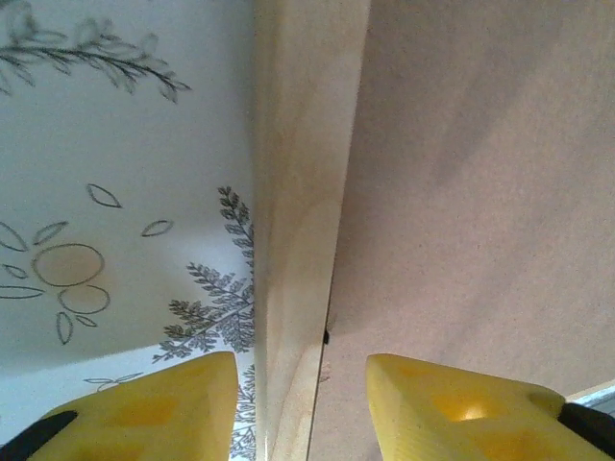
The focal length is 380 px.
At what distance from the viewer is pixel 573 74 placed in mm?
84

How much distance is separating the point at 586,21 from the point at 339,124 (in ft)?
0.20

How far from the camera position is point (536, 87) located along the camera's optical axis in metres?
0.08

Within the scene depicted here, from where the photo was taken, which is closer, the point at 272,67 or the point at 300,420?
the point at 272,67

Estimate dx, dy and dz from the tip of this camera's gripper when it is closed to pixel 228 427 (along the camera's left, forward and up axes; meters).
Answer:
(0.021, -0.009, -0.011)

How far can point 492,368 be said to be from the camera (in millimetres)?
150

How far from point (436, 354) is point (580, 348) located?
3.21 inches

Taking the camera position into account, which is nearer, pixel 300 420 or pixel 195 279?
pixel 195 279

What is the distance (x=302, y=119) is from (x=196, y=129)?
23 millimetres

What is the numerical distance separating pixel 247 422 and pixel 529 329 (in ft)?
0.36

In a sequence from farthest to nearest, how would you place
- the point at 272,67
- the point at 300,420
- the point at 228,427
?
the point at 300,420
the point at 228,427
the point at 272,67

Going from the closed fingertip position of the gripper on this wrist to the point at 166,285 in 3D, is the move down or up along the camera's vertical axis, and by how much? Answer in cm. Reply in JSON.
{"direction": "up", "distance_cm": 2.1}

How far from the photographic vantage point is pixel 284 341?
3.62 inches

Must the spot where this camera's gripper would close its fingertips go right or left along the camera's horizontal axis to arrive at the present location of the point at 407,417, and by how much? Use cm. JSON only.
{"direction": "right", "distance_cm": 1.8}

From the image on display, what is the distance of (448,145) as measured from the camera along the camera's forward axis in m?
0.08

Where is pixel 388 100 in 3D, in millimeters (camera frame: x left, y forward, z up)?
(-15, 74, 26)

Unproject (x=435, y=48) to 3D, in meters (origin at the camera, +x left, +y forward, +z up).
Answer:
(-0.024, 0.071, 0.035)

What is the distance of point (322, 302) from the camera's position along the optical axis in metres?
0.09

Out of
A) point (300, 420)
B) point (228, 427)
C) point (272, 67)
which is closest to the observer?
point (272, 67)

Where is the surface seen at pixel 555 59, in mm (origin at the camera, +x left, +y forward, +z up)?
(-53, 80, 37)

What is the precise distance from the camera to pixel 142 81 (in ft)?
0.21

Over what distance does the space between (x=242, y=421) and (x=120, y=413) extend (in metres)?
0.07

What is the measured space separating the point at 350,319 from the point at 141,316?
5.5 centimetres

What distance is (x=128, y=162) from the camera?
0.07 m

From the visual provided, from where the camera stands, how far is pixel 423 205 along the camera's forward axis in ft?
0.30

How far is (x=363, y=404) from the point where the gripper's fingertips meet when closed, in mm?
55

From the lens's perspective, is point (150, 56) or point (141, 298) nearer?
point (150, 56)
